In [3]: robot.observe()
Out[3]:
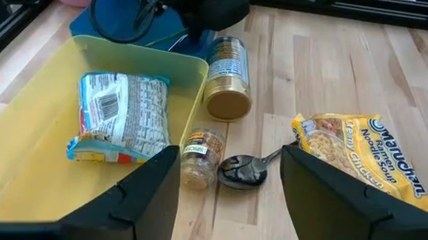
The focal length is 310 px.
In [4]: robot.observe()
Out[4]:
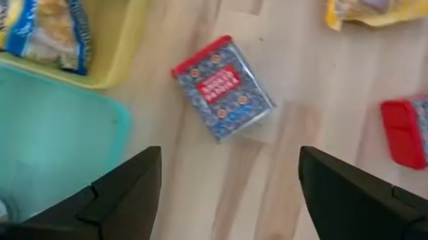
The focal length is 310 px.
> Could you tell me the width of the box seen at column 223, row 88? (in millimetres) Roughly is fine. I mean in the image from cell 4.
~61mm
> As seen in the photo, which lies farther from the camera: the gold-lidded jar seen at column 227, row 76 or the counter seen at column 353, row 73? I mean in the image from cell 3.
the counter
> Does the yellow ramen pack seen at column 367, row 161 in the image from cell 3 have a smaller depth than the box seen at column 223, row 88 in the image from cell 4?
no
